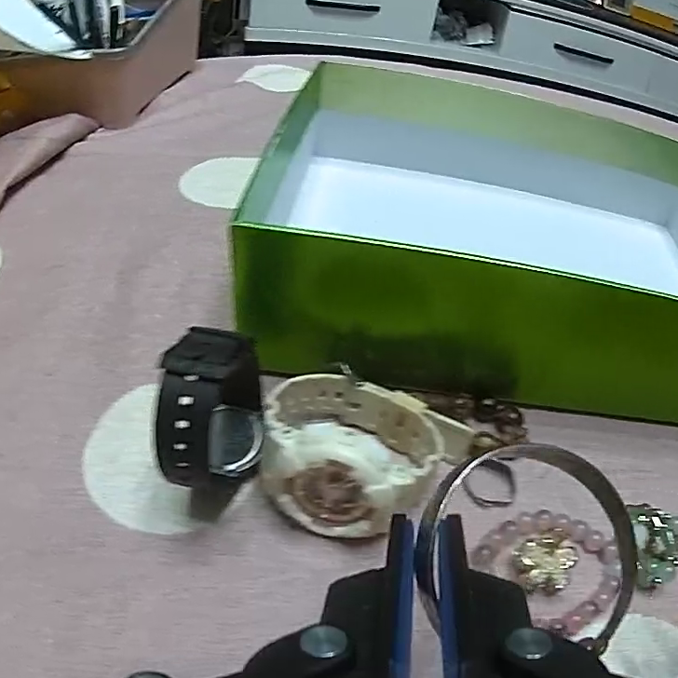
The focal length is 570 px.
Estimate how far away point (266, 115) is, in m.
0.412
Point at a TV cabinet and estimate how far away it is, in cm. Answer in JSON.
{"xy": [497, 37], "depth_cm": 168.5}
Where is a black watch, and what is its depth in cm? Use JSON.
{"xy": [209, 428], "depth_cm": 15.1}
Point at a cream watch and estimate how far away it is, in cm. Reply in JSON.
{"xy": [344, 461], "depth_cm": 17.1}
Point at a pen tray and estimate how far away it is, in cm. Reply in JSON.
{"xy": [115, 47], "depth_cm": 34.6}
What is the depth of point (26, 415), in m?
0.197
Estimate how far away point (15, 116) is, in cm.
31.5
